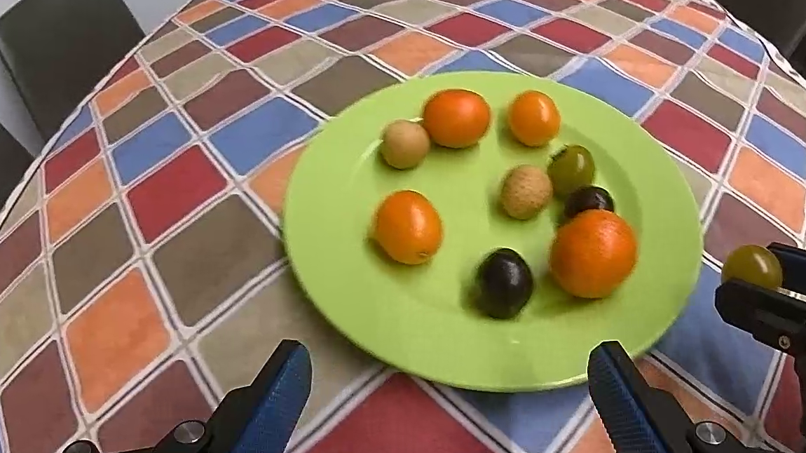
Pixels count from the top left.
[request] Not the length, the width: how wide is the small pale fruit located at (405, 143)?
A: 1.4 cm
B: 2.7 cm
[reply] B
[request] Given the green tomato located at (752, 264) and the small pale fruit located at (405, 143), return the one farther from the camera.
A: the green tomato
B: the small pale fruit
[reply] B
